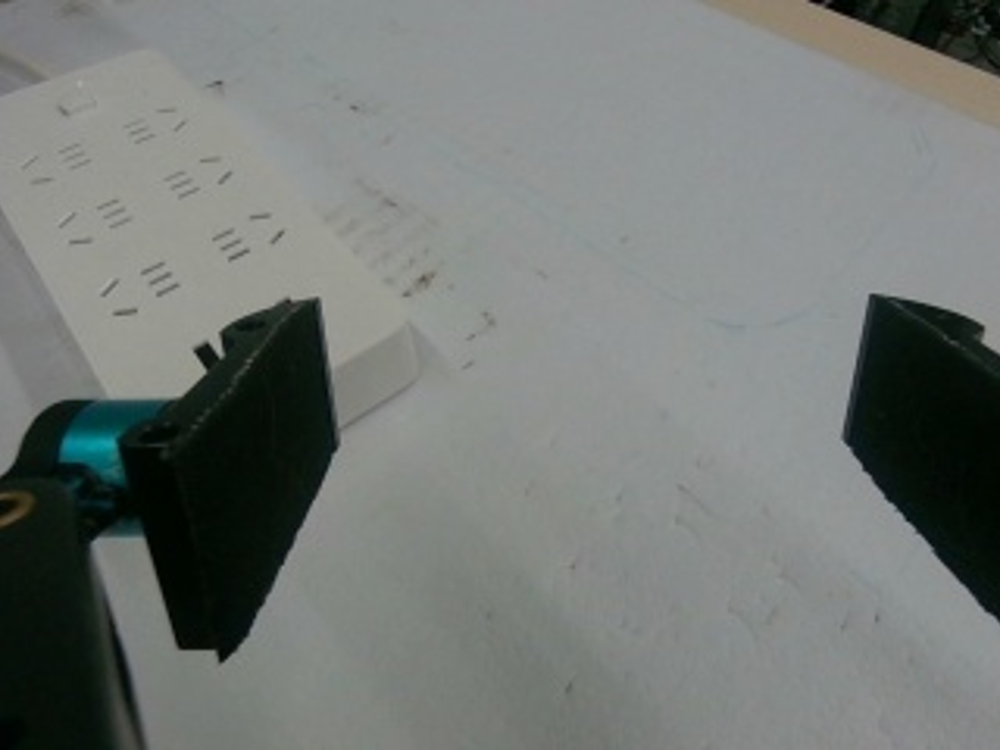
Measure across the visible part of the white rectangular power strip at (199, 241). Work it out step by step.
Physical size ≈ 8.5 cm
Endpoints: (67, 317), (292, 189)
Size in pixels = √((292 - 67)² + (317 - 189)²) = 259 px
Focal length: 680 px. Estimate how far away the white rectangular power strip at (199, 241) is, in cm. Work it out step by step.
Distance from the camera = focal length × physical size / size in pixels = 680 × 8.5 / 259 = 22.3 cm
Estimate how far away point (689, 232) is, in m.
0.279
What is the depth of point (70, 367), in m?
0.237
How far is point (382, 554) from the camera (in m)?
0.198
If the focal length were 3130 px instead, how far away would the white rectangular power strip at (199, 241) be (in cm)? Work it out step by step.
Distance from the camera = focal length × physical size / size in pixels = 3130 × 8.5 / 259 = 102.7 cm
